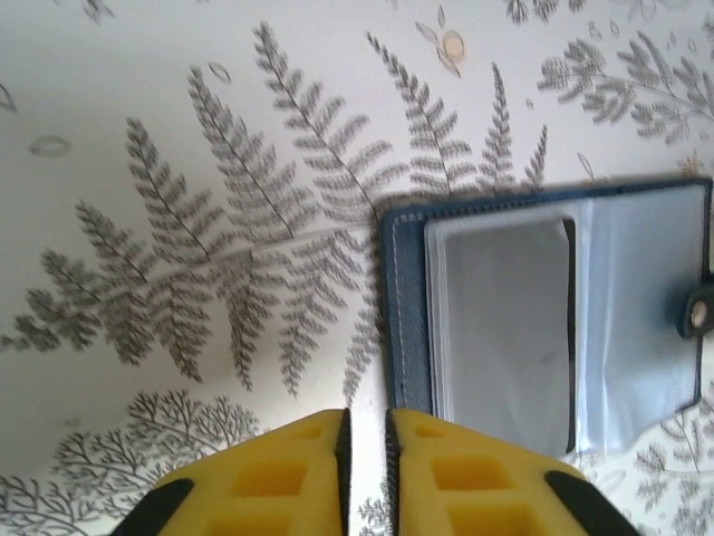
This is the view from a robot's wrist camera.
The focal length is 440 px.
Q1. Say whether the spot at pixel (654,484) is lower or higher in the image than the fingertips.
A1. lower

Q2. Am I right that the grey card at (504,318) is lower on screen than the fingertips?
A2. no

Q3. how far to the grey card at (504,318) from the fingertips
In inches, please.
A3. 2.6 inches

